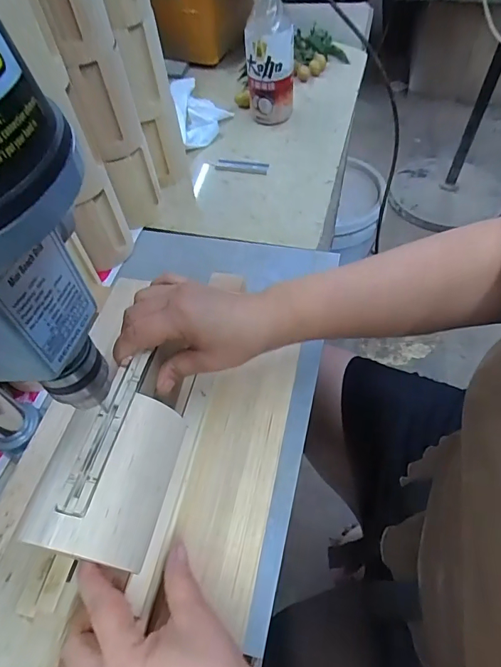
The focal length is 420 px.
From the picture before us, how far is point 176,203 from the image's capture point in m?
0.57

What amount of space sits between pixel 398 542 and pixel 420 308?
0.18 metres

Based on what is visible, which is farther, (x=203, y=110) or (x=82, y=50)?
(x=203, y=110)

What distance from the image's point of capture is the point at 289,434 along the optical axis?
37.1cm

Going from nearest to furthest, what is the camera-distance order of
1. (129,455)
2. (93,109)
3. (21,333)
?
(21,333) → (129,455) → (93,109)

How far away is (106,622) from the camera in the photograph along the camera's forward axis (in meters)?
0.23

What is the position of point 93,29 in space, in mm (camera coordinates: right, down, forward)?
(-146, -282, 389)

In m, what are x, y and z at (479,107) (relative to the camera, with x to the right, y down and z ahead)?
(0.760, -0.753, 1.392)

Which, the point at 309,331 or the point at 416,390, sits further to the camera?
the point at 416,390

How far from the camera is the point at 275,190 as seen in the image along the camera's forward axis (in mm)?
574

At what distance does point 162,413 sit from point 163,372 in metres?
0.04

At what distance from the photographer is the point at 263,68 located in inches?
23.44

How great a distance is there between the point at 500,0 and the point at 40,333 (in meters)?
1.88

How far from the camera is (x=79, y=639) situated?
0.791 feet

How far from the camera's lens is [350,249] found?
3.410 feet

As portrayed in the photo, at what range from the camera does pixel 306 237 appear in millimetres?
525

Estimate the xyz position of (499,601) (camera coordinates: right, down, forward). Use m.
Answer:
(0.104, 0.112, 0.175)

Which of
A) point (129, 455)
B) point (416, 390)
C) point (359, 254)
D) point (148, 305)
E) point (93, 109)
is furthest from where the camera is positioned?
point (359, 254)

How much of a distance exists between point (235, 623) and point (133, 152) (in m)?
0.47

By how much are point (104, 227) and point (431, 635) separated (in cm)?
47.0

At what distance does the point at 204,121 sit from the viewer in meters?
0.64

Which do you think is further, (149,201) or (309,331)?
(149,201)
